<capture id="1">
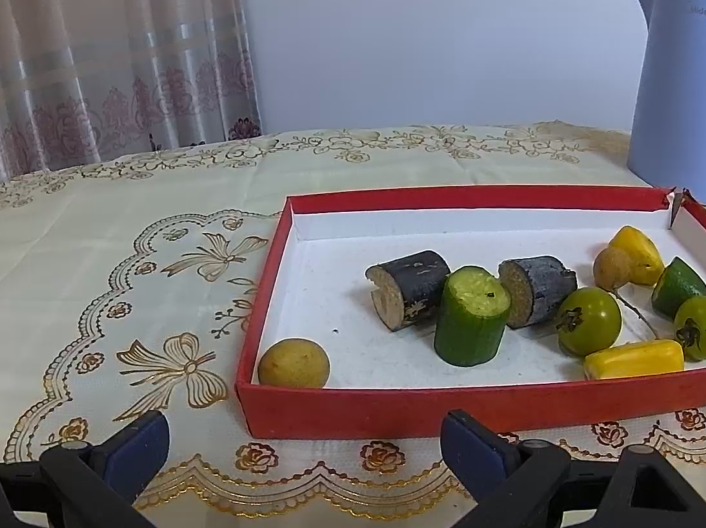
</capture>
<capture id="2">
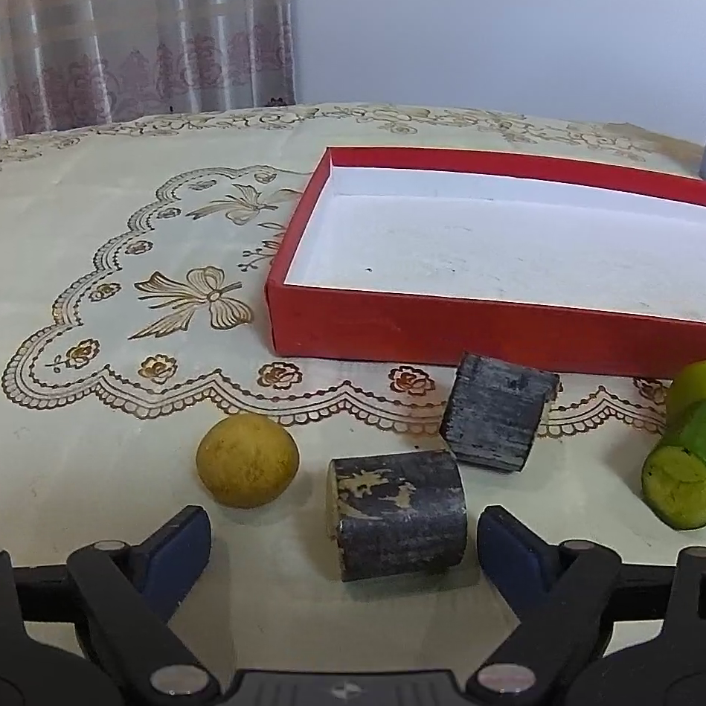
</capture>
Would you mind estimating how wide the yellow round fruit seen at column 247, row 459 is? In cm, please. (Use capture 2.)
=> 3.1cm
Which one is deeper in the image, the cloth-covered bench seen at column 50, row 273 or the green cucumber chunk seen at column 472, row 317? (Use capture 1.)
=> The cloth-covered bench
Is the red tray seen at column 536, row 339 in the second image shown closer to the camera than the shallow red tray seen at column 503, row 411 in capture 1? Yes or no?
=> No
